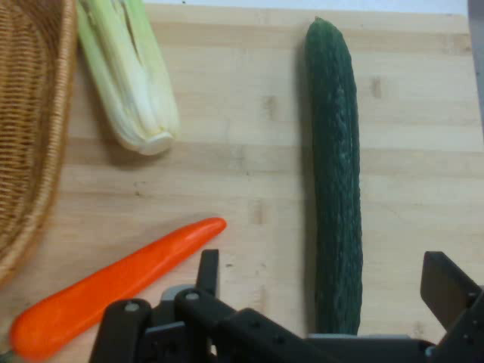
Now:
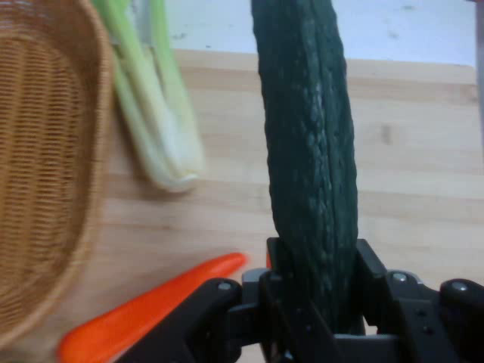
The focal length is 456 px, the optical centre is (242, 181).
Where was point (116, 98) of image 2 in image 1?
[83, 55]
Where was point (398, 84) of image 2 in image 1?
[387, 35]
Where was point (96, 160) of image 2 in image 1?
[55, 114]
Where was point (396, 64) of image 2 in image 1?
[384, 15]
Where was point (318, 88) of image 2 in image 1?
moved
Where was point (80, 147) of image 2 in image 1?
[42, 110]
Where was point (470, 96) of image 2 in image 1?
[464, 46]
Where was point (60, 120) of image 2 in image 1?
[21, 82]
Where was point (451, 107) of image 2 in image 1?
[444, 59]
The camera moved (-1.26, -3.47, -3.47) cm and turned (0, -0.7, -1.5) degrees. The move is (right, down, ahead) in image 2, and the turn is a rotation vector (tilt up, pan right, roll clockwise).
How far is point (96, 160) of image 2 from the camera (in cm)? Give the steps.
In image 1: (55, 114)
Lens distortion: small
Corrected for the turn = (55, 114) rotated by (0, 0.7, 1.5) degrees = (63, 110)
Shift in y = 110 - 160 = -50 px
Pixels from centre = 110 - 181 = -71 px
Depth = (focal length * move down - pixels from centre * move ahead) / shift = (456 * (-3.47) - (-71) * (-3.47)) / (-50) = (-1582.32 - 246.37) / (-50) = -1828.69 / (-50) = 36.6 cm
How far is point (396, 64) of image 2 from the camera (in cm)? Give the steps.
In image 1: (384, 15)
Lens distortion: small
Corrected for the turn = (384, 15) rotated by (0, 0.7, 1.5) degrees = (394, 18)
Shift in y = 18 - 64 = -46 px
Pixels from centre = 18 - 181 = -163 px
Depth = (focal length * move down - pixels from centre * move ahead) / shift = (456 * (-3.47) - (-163) * (-3.47)) / (-46) = (-1582.32 - 565.61) / (-46) = -2147.93 / (-46) = 46.7 cm
